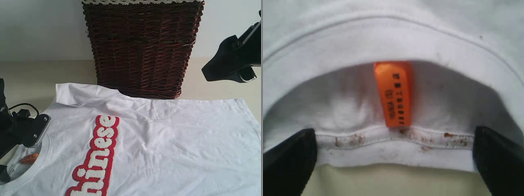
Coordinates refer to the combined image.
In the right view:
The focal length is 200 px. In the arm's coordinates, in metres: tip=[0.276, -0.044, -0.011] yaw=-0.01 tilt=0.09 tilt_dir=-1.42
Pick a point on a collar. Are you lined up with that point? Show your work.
Collar: at (393, 143)
Spot straight below the gripper: (395, 142)
Offset right in the picture ≈ -0.001 m
Offset up in the picture ≈ 0.003 m
Picture right, in the arm's axes = (cos(yaw), sin(yaw)) = (cos(-0.01), sin(-0.01)) = (1.000, -0.010)
Picture up, in the arm's axes = (-sin(yaw), cos(yaw)) = (0.010, 1.000)
Move = offset right * picture right + offset up * picture up = -0.001 * (1.000, -0.010) + 0.003 * (0.010, 1.000) = (-0.001, 0.003) m
New position = tip + move = (0.276, -0.044) + (-0.001, 0.003) = (0.275, -0.041) m
Length of the move = sqrt((-0.001)^2 + 0.003^2) = 0.003 m
Lined up (within 0.02 m)? 0.003 < 0.02, so yes
